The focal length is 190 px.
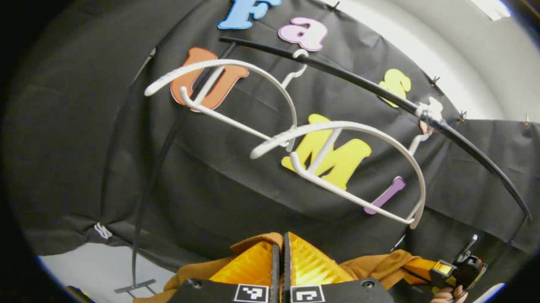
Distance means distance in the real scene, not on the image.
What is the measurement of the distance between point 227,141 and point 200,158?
0.132m

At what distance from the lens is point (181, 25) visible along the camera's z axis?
57.8 cm

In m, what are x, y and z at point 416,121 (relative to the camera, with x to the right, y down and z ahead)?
(0.689, -0.166, 0.688)

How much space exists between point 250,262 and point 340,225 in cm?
78.8

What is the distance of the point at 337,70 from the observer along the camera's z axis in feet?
0.776

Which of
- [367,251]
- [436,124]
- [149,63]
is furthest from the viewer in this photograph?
[367,251]

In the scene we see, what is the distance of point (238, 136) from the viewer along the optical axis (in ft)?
2.208

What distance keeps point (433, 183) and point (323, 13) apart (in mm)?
1122

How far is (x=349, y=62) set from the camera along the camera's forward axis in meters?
0.685

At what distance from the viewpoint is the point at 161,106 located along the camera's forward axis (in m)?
0.656

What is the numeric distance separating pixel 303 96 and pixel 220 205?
584 millimetres

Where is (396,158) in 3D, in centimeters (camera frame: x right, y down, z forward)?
(56.1, 3.6, 70.7)

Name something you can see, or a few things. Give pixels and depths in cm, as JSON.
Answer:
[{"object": "black rail", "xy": [381, 93], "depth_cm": 21.4}]

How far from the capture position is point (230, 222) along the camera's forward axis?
739 millimetres

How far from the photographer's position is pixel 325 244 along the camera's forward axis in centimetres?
76.1

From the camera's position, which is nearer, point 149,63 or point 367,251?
point 149,63

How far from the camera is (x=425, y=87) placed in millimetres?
677

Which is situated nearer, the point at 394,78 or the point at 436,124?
the point at 436,124
